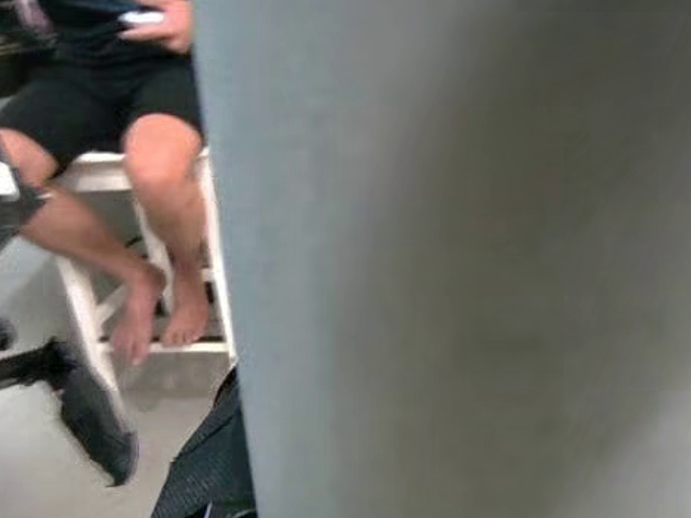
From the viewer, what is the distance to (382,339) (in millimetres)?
50

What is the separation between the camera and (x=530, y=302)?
4.6 centimetres

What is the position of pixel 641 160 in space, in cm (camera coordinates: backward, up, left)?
(-4.3, 0.7, -2.2)

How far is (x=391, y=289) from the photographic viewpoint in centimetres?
4.8

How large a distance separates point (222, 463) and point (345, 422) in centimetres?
2.3

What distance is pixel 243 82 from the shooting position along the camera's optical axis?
0.049 meters

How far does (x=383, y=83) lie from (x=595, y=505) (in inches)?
1.64

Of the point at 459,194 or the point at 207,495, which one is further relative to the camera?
the point at 207,495

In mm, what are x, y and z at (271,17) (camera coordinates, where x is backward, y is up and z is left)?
(-46, 19, 6)

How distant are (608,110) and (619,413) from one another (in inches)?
0.98

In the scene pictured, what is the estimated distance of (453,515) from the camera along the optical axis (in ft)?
0.180

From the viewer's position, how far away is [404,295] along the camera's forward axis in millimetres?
48

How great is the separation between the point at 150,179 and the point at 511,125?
962 millimetres

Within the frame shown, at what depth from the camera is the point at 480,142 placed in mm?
43

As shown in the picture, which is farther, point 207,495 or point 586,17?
point 207,495

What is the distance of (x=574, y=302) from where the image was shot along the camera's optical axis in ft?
0.149

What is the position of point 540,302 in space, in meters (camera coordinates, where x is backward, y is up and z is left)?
(-0.046, -0.003, -0.015)

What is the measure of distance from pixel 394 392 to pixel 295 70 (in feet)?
0.091

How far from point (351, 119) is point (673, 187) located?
25 mm

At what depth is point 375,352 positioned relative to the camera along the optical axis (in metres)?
0.050
